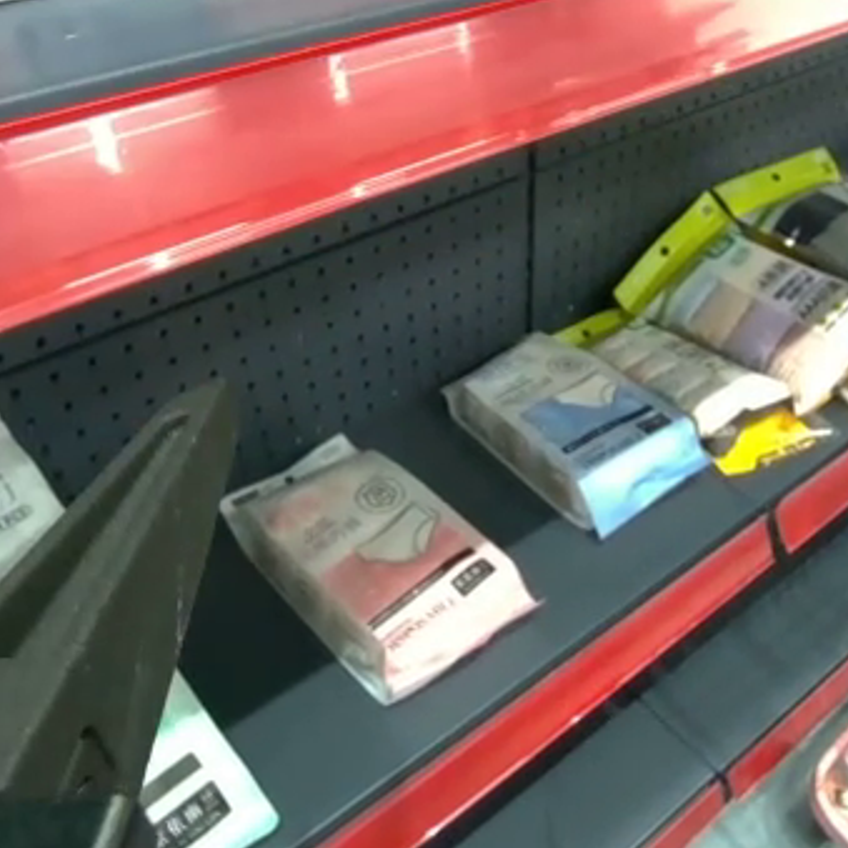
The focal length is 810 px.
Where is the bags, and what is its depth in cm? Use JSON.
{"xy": [383, 571], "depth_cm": 52.2}
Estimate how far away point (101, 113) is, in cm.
16.8
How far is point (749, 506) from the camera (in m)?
0.612
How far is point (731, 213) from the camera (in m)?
0.763
